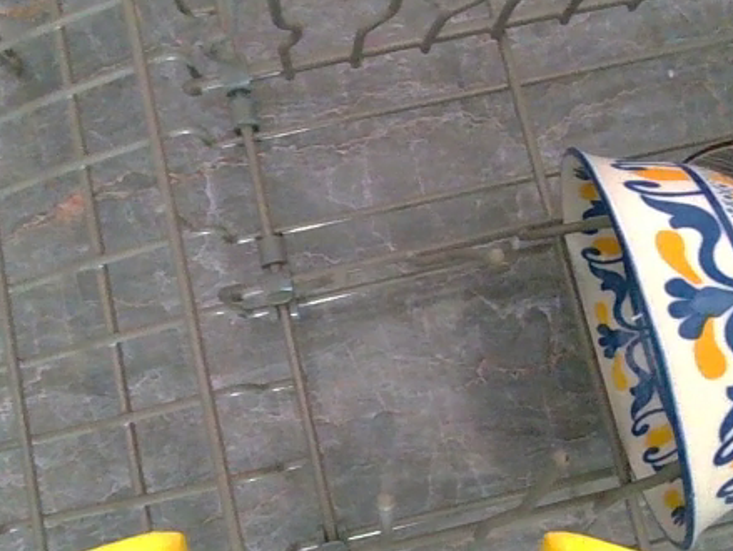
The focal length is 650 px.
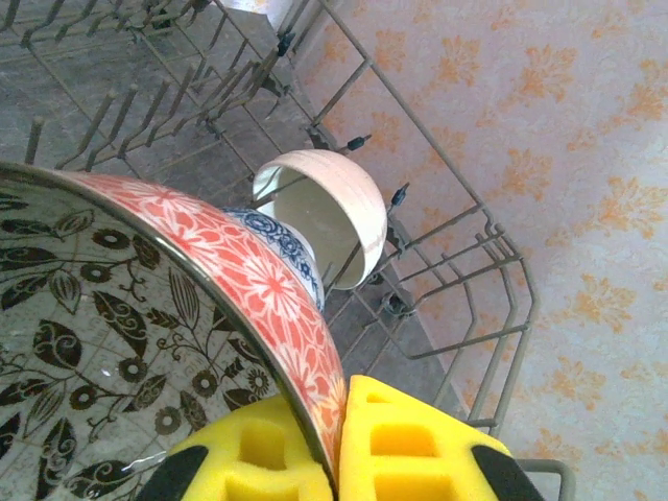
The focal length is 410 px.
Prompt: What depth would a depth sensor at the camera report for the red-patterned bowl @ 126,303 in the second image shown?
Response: Looks like 12.4 cm.

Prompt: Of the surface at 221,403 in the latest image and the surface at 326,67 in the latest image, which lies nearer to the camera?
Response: It looks like the surface at 221,403 in the latest image is nearer.

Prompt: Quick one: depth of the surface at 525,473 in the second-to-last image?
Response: Roughly 26.6 cm from the viewpoint.

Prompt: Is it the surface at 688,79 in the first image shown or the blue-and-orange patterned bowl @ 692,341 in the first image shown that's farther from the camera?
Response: The surface at 688,79 in the first image shown, by depth.

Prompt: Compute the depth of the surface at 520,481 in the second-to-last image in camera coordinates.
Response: The surface at 520,481 in the second-to-last image sits about 26.5 cm away.

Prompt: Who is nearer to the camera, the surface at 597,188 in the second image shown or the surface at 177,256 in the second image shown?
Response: It looks like the surface at 177,256 in the second image shown is nearer.

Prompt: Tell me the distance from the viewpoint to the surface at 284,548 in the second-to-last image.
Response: 25.8 cm.

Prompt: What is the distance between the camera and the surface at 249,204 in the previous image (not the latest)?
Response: The surface at 249,204 in the previous image (not the latest) sits about 29.1 cm away.

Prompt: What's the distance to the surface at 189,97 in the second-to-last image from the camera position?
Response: Roughly 30.2 cm from the viewpoint.

